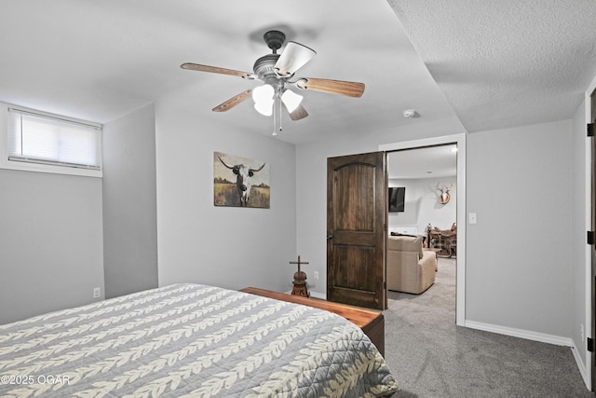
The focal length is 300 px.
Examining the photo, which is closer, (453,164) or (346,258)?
(346,258)

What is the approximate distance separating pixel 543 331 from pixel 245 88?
361cm

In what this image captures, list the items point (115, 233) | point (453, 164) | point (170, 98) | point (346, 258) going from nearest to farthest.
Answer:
point (170, 98), point (115, 233), point (346, 258), point (453, 164)

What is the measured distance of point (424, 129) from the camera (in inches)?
143

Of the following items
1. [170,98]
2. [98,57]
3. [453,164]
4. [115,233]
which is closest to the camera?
[98,57]

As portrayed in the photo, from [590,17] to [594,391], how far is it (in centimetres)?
234

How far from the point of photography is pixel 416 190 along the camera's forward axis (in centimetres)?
928

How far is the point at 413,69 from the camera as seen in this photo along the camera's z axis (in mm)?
2246

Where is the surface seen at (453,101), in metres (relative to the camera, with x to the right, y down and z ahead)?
(1.23, -0.77, 2.40)

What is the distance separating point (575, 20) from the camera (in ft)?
4.45

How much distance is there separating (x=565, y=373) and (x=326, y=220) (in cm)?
281

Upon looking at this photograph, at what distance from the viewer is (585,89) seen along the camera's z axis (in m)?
2.17

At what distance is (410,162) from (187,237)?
5.13 meters

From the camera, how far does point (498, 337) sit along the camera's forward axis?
3.02m

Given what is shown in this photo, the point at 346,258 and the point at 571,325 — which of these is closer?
the point at 571,325

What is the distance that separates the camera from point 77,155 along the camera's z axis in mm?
3344

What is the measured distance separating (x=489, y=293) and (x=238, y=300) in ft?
9.04

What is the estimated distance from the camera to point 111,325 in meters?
1.49

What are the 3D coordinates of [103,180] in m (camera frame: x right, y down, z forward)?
(-2.24, -0.21, 3.50)

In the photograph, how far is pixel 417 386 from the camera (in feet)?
7.13

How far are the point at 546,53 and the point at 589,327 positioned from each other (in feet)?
6.23

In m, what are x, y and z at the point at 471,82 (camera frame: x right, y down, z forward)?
(1.18, -0.79, 2.05)
